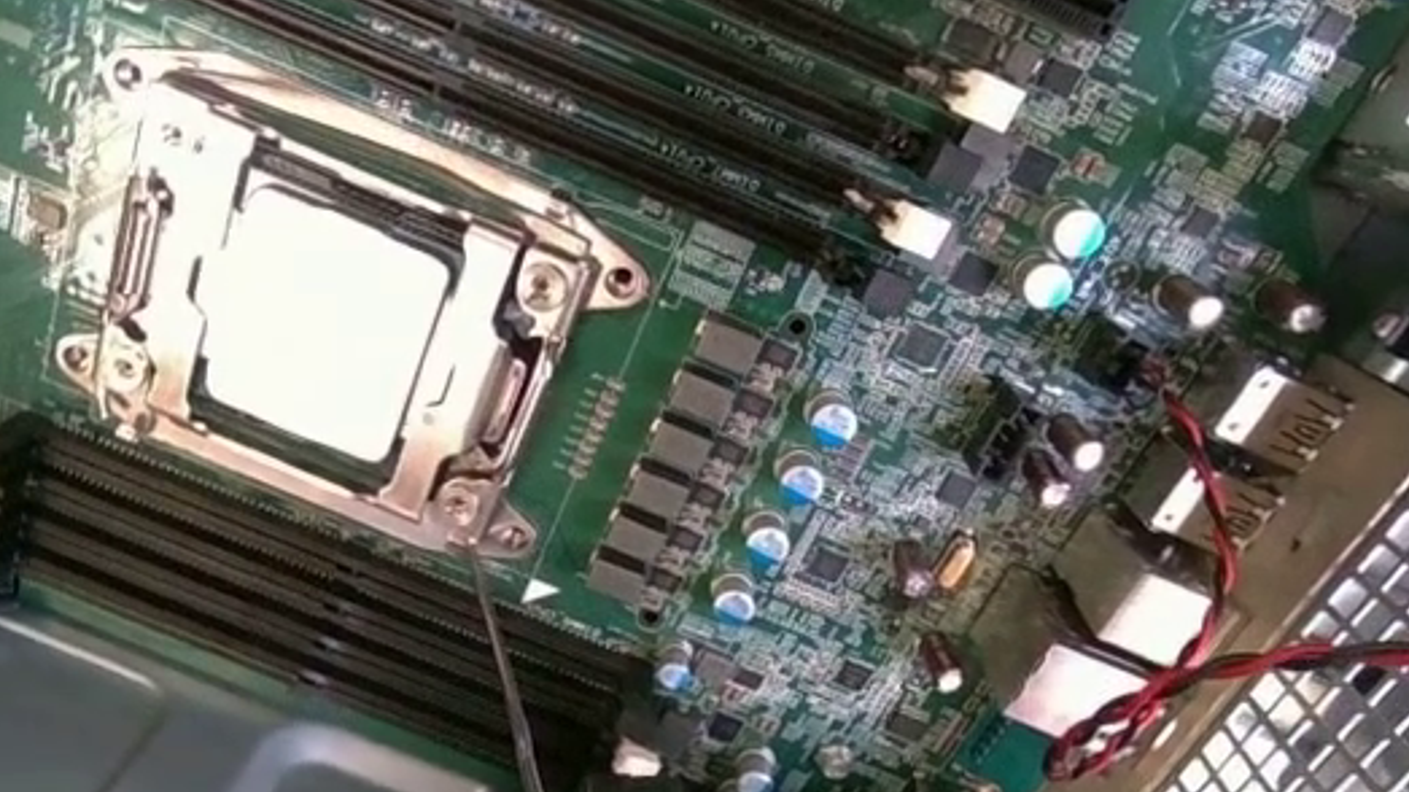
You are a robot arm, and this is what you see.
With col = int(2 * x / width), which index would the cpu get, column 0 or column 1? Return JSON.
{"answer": "column 0"}
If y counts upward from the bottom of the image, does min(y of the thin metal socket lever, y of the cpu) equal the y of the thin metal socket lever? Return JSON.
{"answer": "yes"}
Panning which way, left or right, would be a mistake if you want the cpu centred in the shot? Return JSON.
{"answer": "right"}
